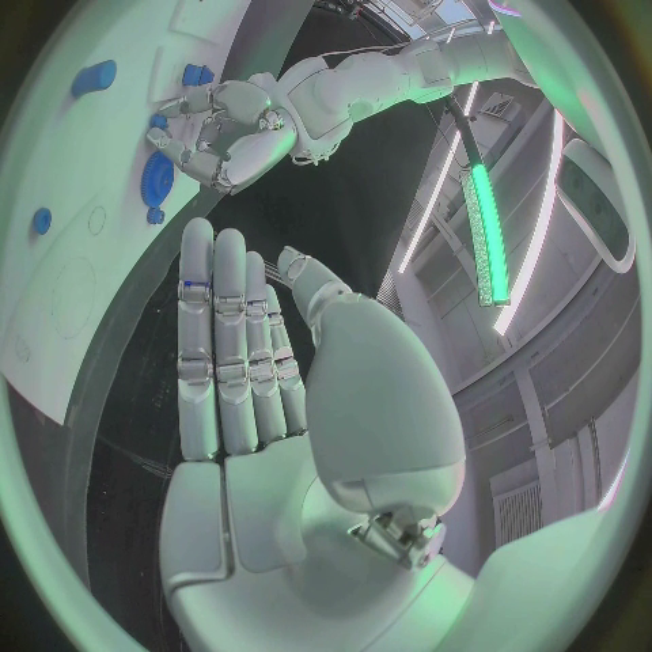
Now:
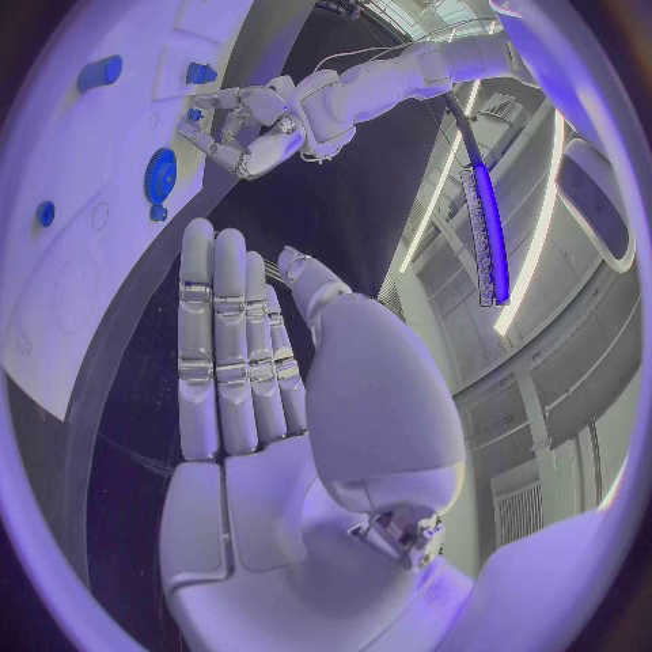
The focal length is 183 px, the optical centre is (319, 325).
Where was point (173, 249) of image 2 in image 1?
[171, 251]
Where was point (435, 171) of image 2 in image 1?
[434, 172]
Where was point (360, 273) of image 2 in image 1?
[360, 273]
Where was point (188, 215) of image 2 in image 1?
[186, 216]
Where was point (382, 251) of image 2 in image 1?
[381, 252]
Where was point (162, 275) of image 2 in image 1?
[160, 276]
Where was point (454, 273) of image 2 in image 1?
[453, 273]
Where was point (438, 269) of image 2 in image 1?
[437, 269]
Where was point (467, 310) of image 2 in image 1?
[467, 310]
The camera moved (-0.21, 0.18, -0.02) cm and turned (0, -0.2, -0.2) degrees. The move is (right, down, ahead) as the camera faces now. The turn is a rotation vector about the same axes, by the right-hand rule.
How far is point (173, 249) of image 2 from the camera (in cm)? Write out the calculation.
Same point in image 1: (171, 251)
Lens distortion: too large to triangulate
Estimated depth ≈ 27.5 cm
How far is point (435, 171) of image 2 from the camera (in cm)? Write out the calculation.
Same point in image 1: (434, 172)
Lens distortion: too large to triangulate
Estimated depth ≈ 245.0 cm
